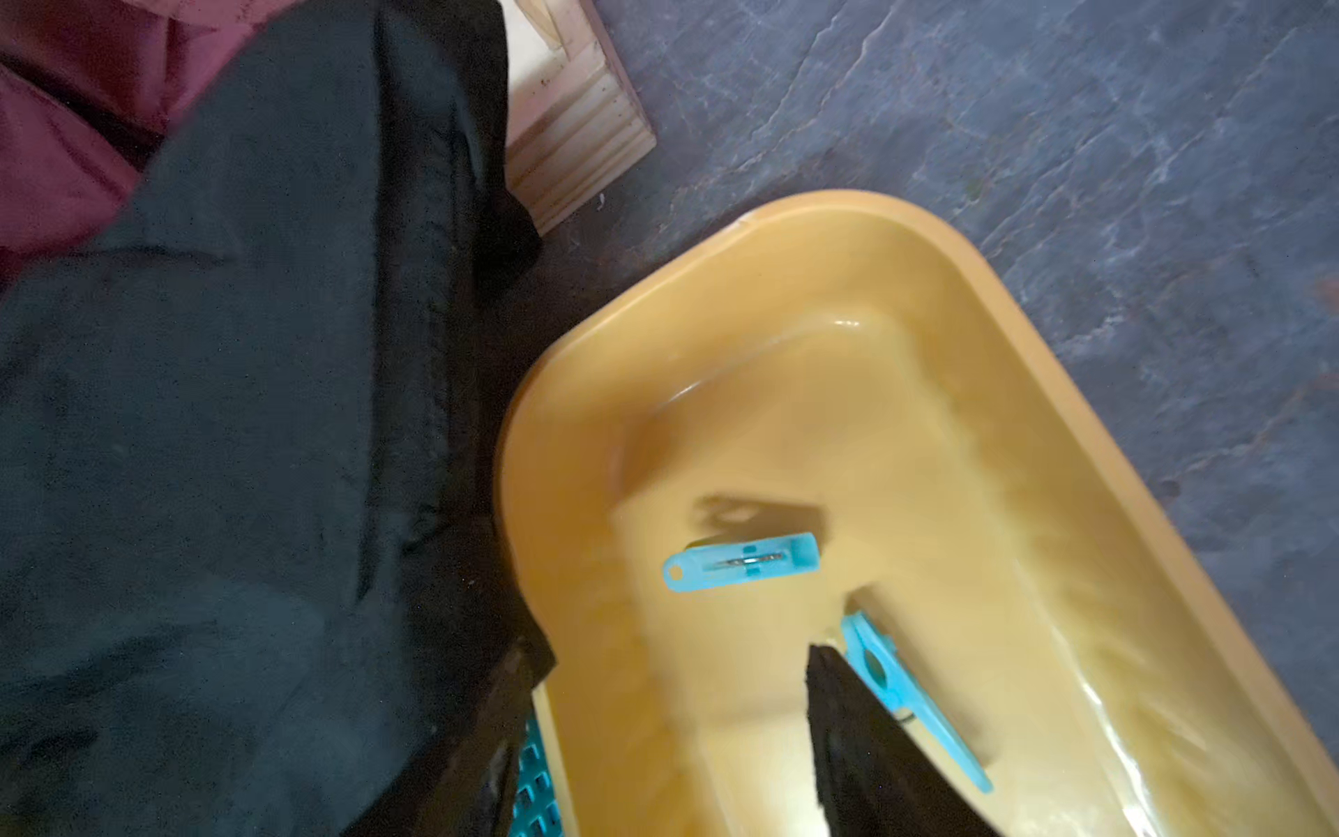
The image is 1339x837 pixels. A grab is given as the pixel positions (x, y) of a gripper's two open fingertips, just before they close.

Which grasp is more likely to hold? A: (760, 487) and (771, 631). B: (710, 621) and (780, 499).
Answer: A

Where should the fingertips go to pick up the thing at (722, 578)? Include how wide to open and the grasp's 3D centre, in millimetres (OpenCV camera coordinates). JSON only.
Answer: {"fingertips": [[738, 511], [753, 612]], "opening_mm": 35, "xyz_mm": [33, 55, 182]}

